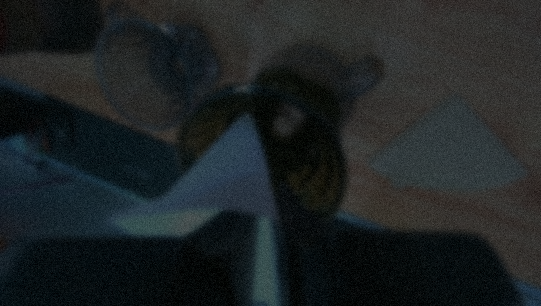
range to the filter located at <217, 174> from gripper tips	3.2 centimeters
